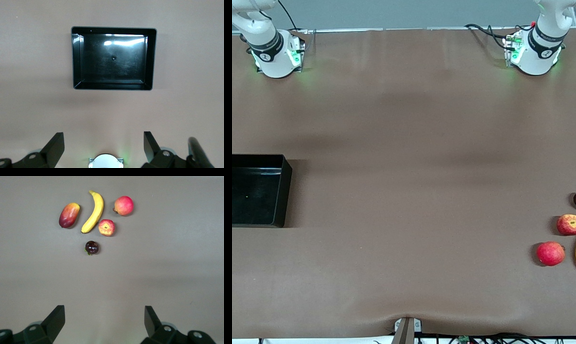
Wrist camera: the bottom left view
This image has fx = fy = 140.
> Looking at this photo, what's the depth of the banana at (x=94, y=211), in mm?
583 mm.
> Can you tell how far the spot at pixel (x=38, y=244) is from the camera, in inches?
26.0 in.
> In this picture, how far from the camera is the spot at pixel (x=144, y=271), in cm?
63.8 cm.
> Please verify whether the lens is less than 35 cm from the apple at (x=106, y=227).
Nope.
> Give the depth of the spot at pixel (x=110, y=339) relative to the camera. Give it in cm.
69.7 cm.
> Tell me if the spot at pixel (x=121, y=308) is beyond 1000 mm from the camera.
Nope.
